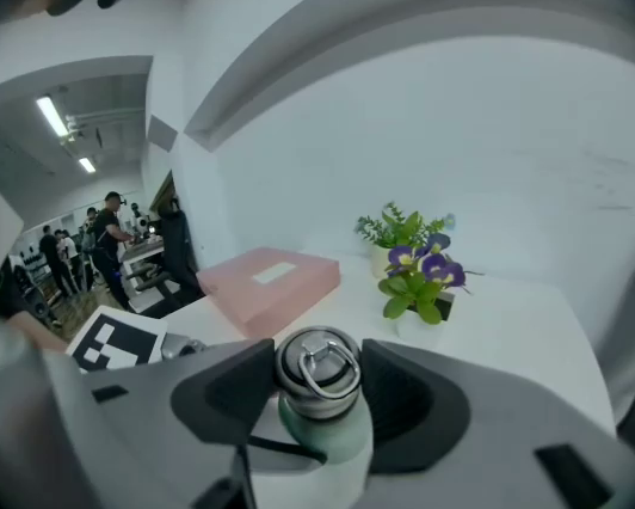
How far is the spot at (x=349, y=98) from the steel lid near (x=318, y=368) in m? Answer: 0.585 m
What distance separates the steel lid near (x=318, y=368) from the camera in m? Answer: 0.097 m
In this photo, does the spot at (x=353, y=258) lie less than 0.77 m from the point the shot was taken from? Write 1 for yes and 0 for no. Answer: 1
Could you check which is nearer to the camera, the spot at (x=264, y=206) or the spot at (x=349, y=98)? Answer: the spot at (x=349, y=98)
Quick one: depth of the spot at (x=411, y=219) in m? Answer: 0.370 m
Out of the spot at (x=369, y=151) and the spot at (x=318, y=275), which one is the farther away? Answer: the spot at (x=369, y=151)
how far away is the spot at (x=424, y=190) from the camera in this shot
(Unit: m) Answer: 0.386 m
